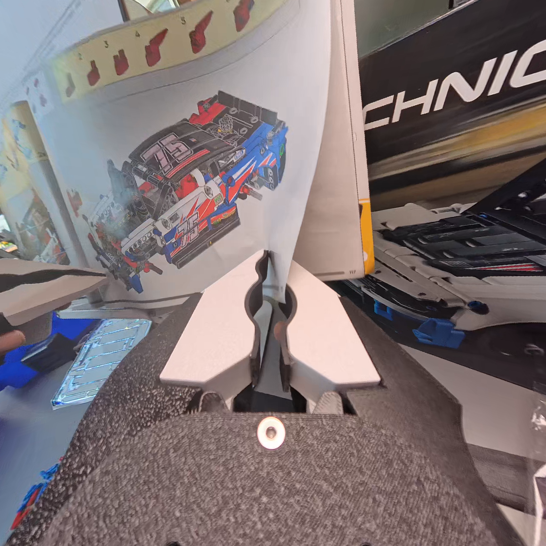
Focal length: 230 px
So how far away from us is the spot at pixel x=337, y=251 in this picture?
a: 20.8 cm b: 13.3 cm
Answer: b
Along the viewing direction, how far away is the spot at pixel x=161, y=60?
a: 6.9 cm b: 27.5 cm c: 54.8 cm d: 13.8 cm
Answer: d
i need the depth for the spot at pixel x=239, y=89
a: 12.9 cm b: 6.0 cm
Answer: a
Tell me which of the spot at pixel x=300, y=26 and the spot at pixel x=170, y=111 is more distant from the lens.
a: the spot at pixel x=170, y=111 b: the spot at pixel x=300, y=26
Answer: a
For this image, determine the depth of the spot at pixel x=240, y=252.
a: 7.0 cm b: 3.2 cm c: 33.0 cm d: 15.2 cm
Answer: d
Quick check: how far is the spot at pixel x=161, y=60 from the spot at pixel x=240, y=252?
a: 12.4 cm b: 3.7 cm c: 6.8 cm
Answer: a
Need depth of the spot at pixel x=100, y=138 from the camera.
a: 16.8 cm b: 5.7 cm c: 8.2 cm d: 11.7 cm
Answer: a
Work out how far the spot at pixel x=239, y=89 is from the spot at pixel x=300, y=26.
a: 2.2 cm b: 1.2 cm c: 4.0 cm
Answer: c
